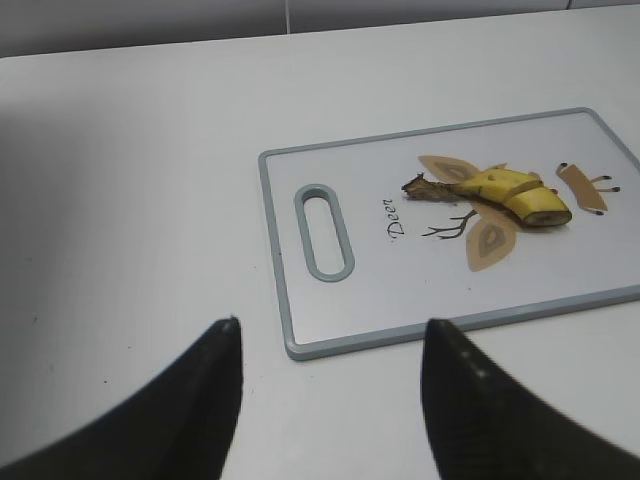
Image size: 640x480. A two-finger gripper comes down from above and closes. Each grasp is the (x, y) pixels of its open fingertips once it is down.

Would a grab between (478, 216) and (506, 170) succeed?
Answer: Yes

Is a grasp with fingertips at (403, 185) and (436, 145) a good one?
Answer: No

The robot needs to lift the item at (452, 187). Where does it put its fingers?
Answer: [[471, 216], [488, 166]]

